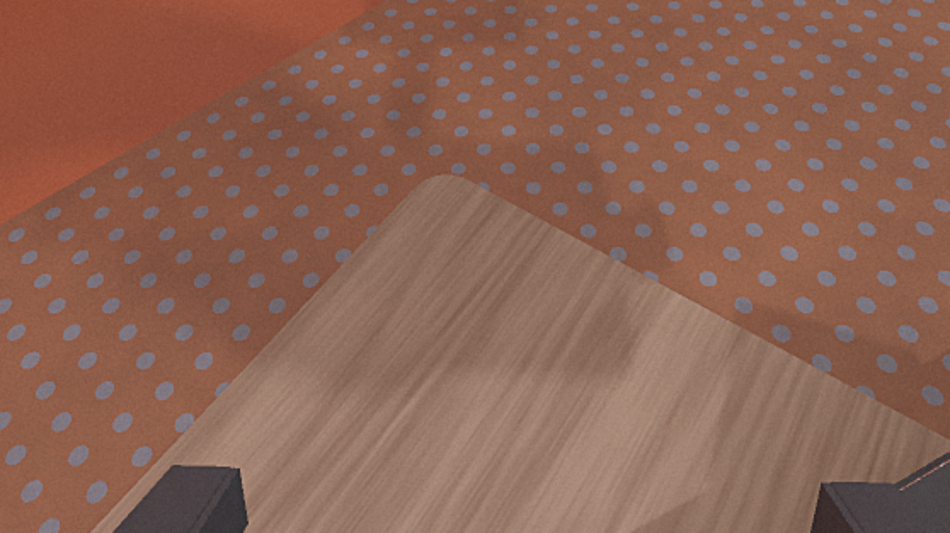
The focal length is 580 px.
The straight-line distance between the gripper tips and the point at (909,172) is 0.213 m.
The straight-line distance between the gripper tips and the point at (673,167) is 0.170 m.
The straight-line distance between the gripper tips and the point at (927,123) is 0.239 m.
